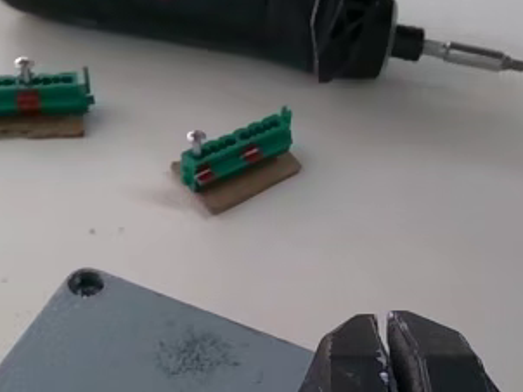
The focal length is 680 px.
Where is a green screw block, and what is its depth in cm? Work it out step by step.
Position in the image: (258, 143)
Endpoints: (182, 175), (290, 126)
Apparent span = √((290 - 182)² + (175 - 126)²) = 119 px
Physical span ≈ 4.5 cm
Depth = focal length × physical span / apparent span = 680 × 4.5 / 119 = 25.7 cm
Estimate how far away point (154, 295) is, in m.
0.153
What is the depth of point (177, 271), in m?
0.226
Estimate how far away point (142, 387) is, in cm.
13.7
